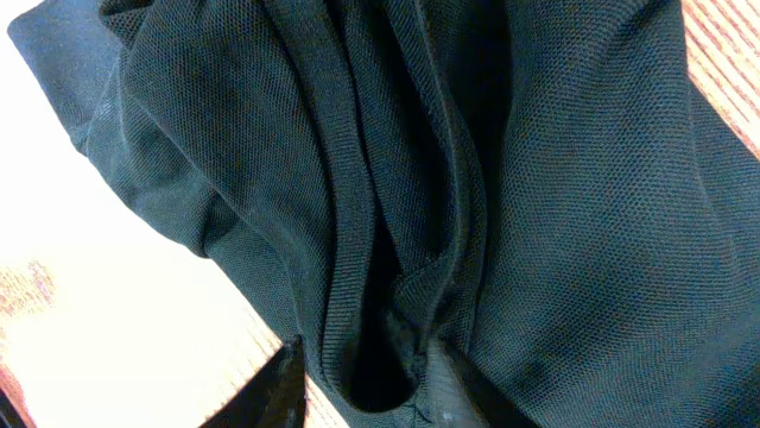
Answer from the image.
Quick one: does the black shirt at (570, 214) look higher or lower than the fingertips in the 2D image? higher
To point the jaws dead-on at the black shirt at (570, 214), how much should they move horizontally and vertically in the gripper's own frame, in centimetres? right 4.7 and up 3.2
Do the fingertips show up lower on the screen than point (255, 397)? no
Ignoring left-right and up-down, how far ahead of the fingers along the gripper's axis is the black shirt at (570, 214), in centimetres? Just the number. 1.3
